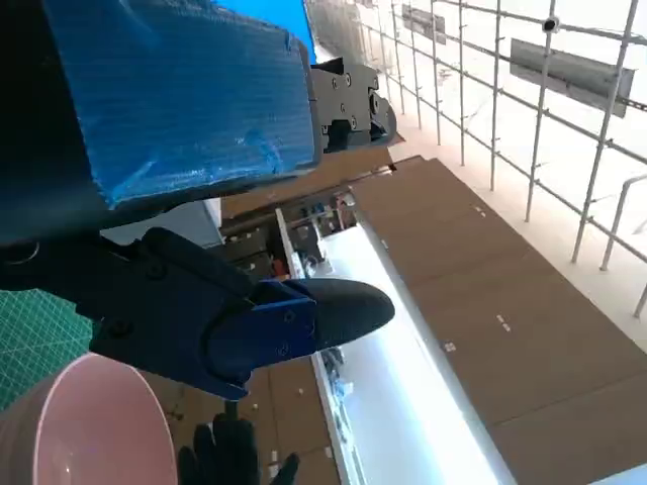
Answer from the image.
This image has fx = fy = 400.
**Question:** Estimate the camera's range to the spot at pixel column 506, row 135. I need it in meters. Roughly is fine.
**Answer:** Around 3.57 m.

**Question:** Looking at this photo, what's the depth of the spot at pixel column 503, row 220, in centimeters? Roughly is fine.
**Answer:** Around 278 cm.

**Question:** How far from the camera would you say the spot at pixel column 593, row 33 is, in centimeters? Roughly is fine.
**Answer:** Around 246 cm.

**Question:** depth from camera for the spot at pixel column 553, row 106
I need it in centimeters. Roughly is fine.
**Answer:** Around 298 cm.

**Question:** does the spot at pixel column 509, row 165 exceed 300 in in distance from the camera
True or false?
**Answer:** False.

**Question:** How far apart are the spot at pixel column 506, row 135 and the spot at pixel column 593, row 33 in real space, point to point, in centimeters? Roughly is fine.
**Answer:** Around 116 cm.

